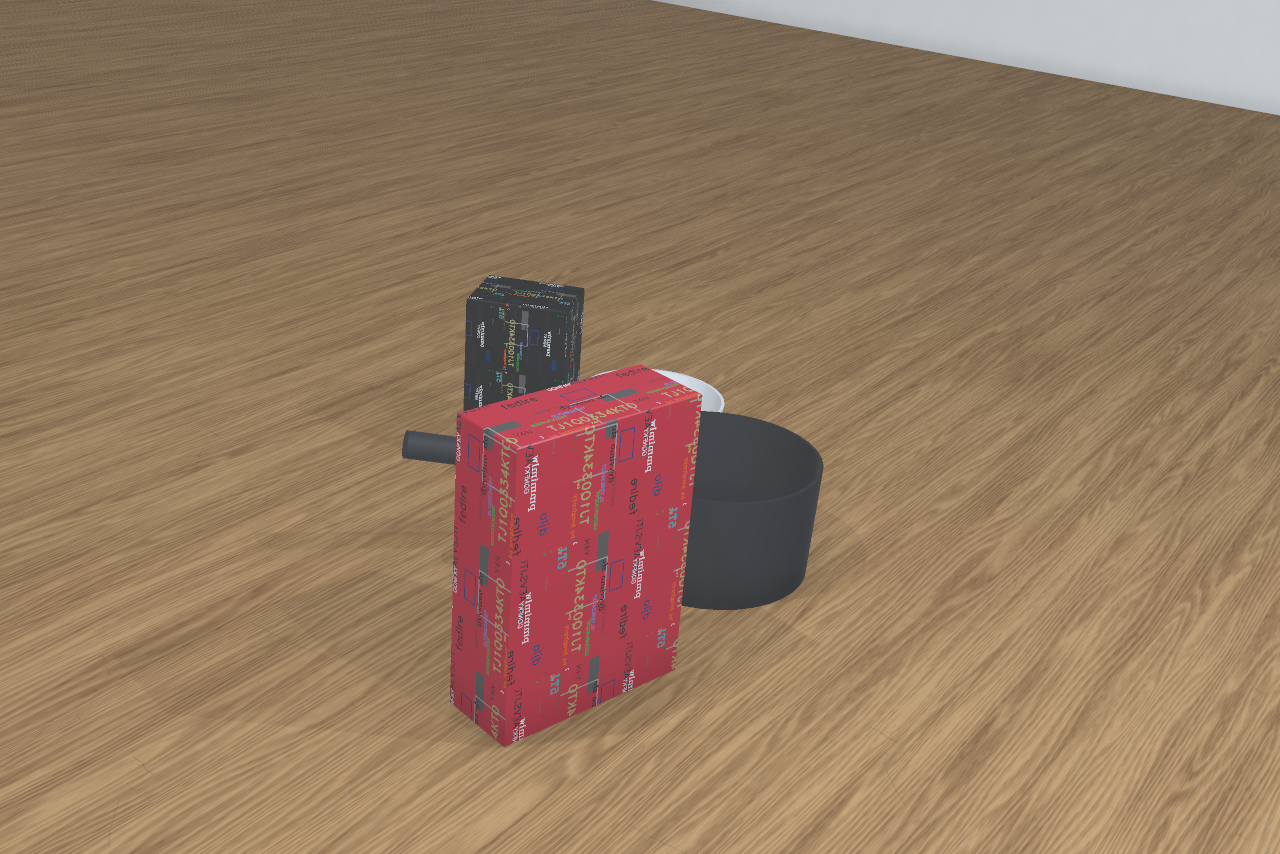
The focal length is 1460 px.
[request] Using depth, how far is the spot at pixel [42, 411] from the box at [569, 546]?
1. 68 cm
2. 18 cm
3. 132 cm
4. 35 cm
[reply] 1
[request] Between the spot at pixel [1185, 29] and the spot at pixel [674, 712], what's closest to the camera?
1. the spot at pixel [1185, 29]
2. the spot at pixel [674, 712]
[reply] 2
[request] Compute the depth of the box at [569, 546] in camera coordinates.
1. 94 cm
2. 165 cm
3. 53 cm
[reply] 1
